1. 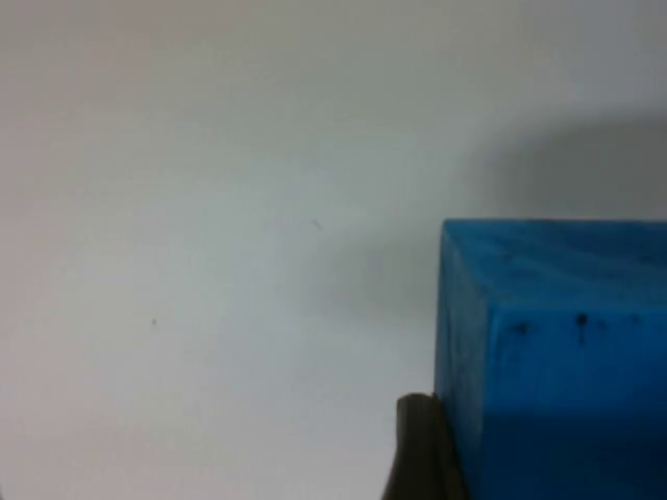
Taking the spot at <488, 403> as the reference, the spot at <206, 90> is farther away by 6.4 centimeters.
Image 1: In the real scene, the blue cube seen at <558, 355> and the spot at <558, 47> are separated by 8.4 centimeters, point to point.
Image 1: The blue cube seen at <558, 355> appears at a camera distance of 8.0 centimeters.
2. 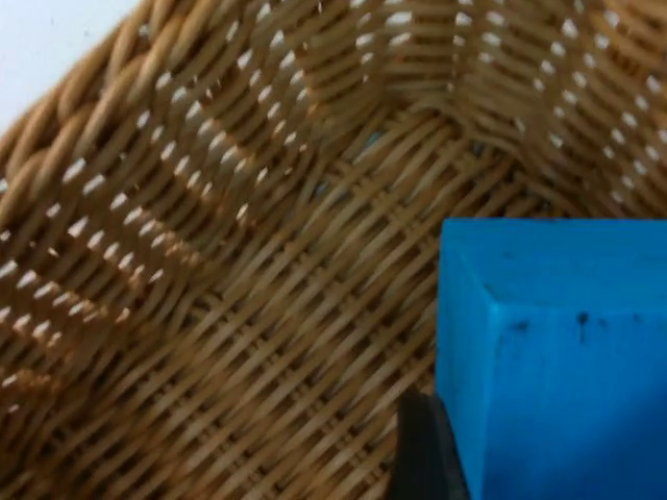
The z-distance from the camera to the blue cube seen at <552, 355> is 9.3 centimeters.
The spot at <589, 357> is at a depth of 9.3 centimeters.
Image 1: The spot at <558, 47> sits 13.7 centimeters from the camera.
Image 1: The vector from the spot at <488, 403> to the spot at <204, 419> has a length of 10.9 centimeters.
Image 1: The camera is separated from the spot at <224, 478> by 17.8 centimeters.
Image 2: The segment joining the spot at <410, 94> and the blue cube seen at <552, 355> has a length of 9.4 centimeters.
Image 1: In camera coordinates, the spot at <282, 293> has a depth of 16.1 centimeters.
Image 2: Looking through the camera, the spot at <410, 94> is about 16.6 centimeters away.
